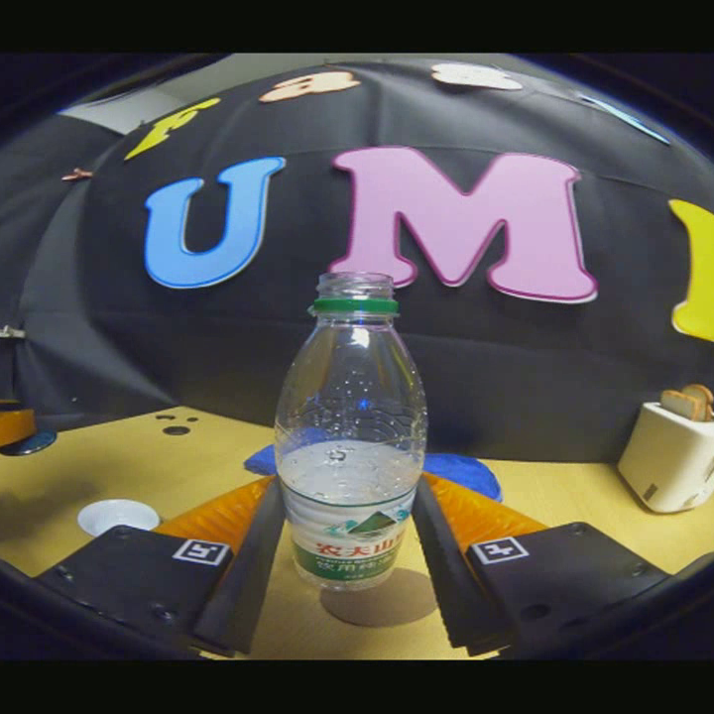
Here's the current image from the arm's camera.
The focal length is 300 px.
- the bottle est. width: 6.1 cm
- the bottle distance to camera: 10.7 cm
